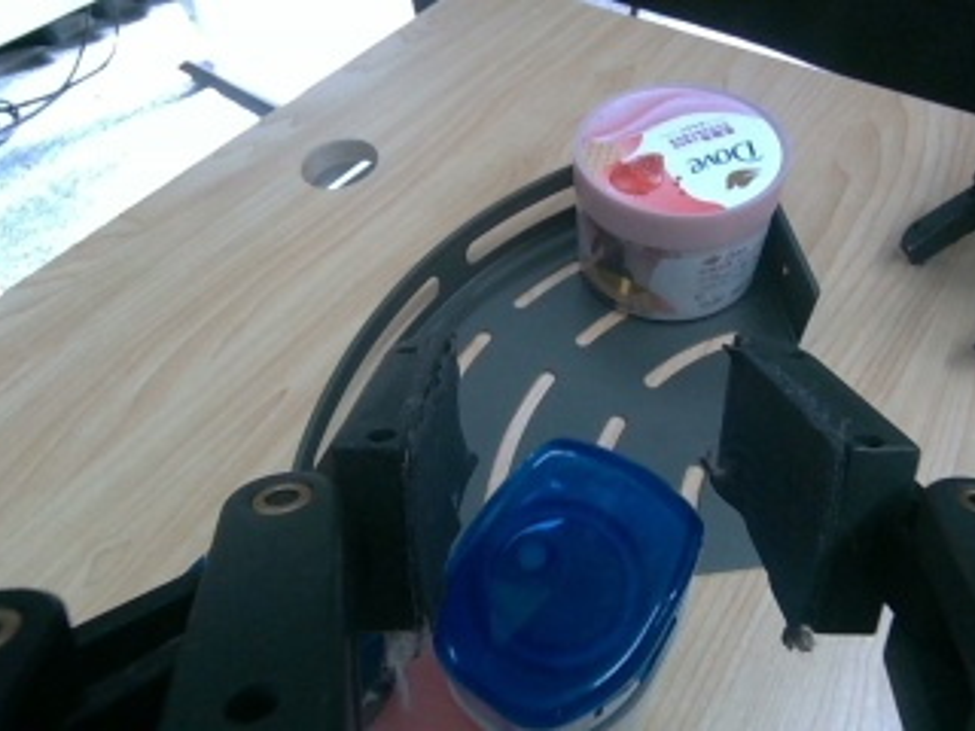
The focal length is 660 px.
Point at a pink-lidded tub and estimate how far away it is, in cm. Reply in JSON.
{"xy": [677, 147], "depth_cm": 29.5}
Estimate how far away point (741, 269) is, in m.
0.31
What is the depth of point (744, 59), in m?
0.46
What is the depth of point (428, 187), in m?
0.40
